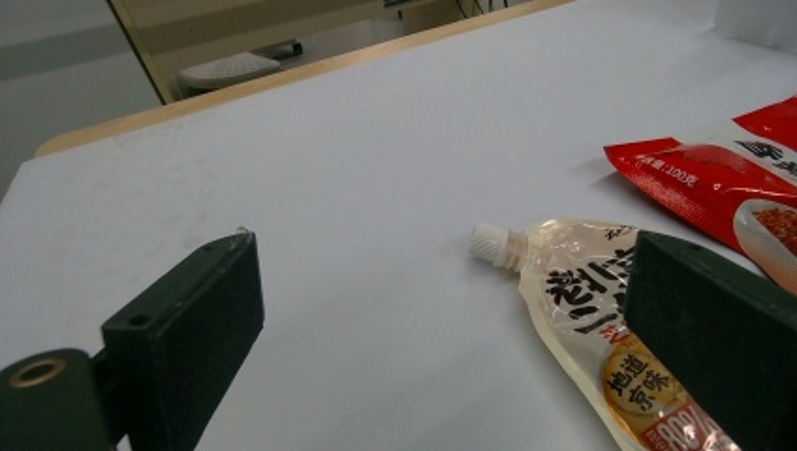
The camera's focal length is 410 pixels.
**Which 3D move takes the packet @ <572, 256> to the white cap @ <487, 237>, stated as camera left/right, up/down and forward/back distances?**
left 4.4 centimetres / up 1.0 centimetres / back 0.4 centimetres

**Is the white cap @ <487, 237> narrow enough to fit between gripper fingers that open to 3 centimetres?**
yes

